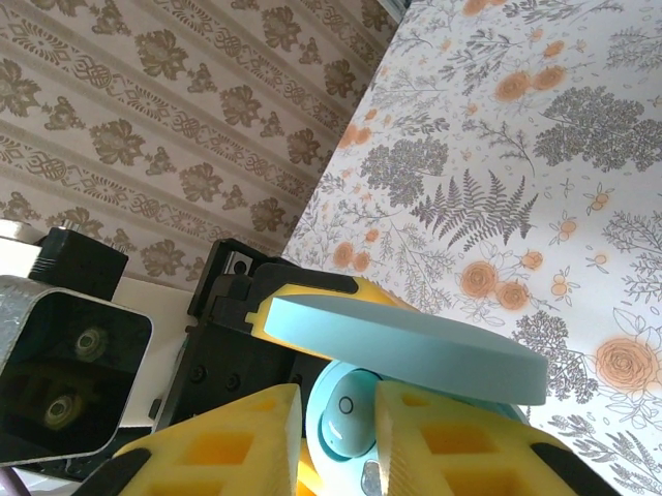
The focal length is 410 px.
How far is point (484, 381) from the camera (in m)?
0.069
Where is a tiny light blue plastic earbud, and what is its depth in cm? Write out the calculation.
Position in the image: (348, 417)
Opposite edges: (345, 457), (352, 371)
Size in pixels = √((352 − 345)² + (457 − 371)²) = 86 px
Actual size ≈ 2.0 cm
Depth = focal length × actual size / size in pixels = 410 × 2.0 / 86 = 9.5 cm
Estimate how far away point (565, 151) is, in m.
0.406
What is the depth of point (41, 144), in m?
0.532
